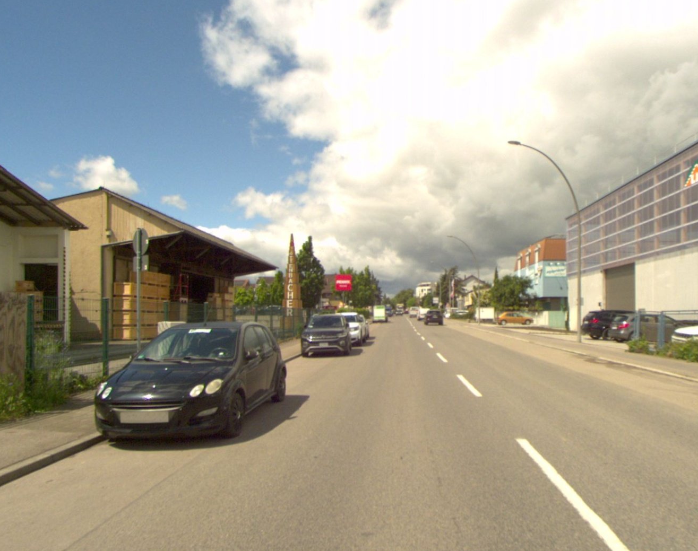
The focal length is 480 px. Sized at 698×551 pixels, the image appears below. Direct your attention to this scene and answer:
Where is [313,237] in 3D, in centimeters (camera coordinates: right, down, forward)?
(-304, -357, 4840)

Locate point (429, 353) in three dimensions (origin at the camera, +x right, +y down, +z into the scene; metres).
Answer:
(3.30, 3.14, 18.71)

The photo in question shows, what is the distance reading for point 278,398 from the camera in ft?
27.6

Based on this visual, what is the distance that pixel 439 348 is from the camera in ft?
71.0

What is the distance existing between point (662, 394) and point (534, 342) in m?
16.2

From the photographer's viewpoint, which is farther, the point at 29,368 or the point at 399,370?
the point at 399,370

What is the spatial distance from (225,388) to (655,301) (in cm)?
3696

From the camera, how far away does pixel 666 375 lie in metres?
11.9

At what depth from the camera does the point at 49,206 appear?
19000mm

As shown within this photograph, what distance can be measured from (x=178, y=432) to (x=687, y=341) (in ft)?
52.7

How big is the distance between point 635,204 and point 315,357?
32.0 metres

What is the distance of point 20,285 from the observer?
19.8 meters

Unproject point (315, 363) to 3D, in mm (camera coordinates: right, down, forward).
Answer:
(-1007, 3026, 16339)

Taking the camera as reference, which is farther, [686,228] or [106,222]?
[686,228]

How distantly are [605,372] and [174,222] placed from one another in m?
22.4

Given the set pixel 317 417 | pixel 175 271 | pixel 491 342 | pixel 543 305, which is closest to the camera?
pixel 317 417

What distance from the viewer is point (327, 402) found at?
8.99m

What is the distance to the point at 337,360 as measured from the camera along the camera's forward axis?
16831 millimetres

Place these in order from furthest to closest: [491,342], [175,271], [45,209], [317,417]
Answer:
[175,271]
[491,342]
[45,209]
[317,417]

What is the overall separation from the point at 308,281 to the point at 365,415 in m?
39.8

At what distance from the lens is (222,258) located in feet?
110

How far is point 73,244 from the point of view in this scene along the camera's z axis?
81.5ft

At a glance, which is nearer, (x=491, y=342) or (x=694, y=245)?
(x=491, y=342)
